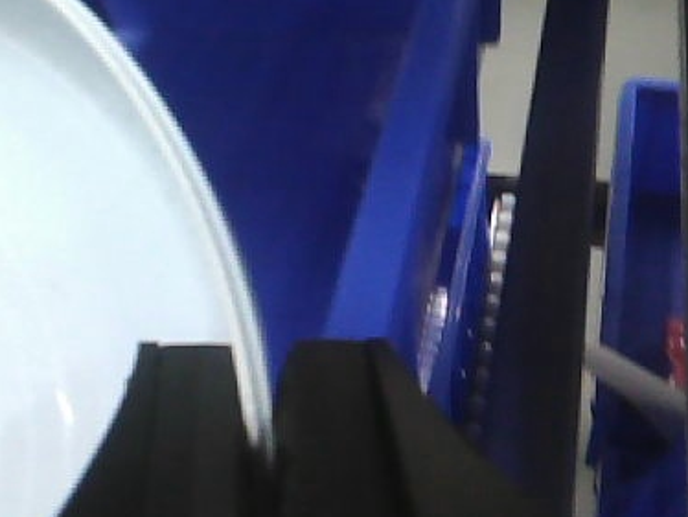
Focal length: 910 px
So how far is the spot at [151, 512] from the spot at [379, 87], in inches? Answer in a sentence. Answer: The vector from the spot at [151, 512] to the spot at [379, 87] has a length of 20.6 inches.
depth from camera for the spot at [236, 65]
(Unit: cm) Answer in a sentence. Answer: The camera sees the spot at [236, 65] at a depth of 63.8 centimetres.
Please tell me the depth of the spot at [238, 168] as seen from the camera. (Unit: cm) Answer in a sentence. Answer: The camera sees the spot at [238, 168] at a depth of 56.1 centimetres.
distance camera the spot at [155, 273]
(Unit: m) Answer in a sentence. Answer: From the viewpoint of this photo, the spot at [155, 273] is 0.142 metres away.
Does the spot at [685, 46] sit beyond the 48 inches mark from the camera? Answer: No
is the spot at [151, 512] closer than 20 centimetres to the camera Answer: Yes
